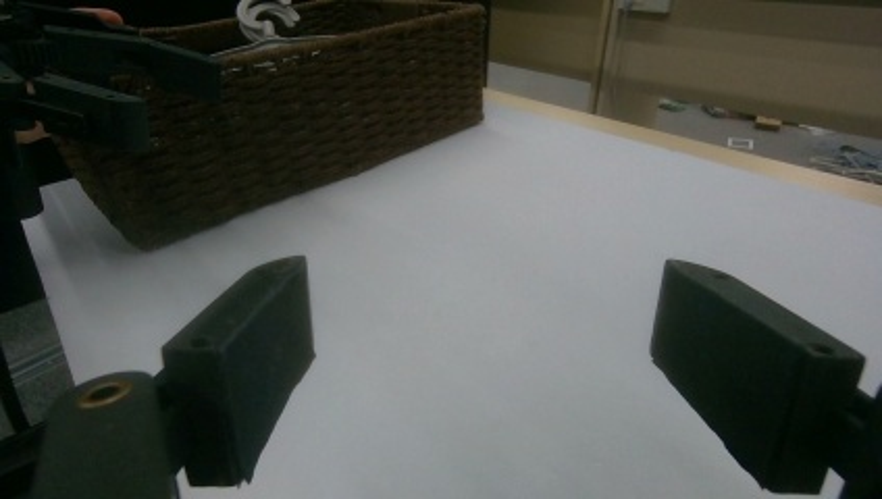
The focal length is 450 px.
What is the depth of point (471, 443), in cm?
20.6
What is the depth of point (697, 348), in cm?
8.5
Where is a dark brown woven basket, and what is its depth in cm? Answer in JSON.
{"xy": [338, 100], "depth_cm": 39.9}
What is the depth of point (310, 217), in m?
0.38
